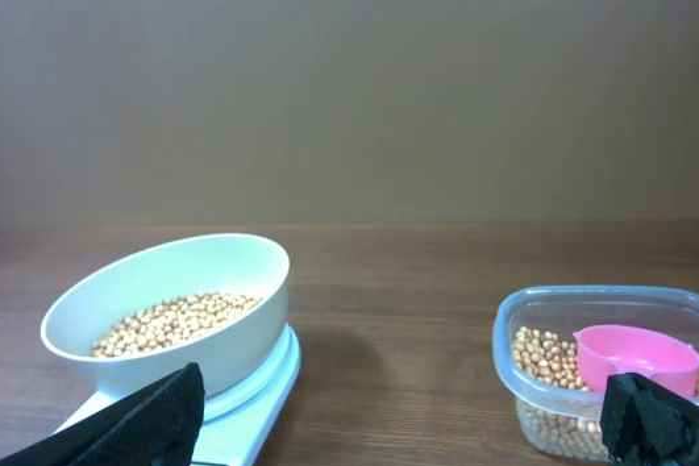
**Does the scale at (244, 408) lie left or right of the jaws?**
left

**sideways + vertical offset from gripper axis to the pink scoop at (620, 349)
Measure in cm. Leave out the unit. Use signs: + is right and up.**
[15.2, -13.2]

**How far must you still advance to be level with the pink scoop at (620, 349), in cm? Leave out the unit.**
17.6

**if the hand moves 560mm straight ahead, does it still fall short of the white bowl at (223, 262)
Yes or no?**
No.

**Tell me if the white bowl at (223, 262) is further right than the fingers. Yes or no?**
No.

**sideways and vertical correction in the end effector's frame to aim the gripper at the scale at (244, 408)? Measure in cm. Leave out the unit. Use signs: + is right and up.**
[-12.0, -16.8]

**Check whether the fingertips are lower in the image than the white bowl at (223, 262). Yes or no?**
Yes.

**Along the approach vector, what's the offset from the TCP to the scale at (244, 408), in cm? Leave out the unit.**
15.4

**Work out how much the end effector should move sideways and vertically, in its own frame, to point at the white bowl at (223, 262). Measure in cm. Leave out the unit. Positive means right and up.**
[-17.6, -11.5]

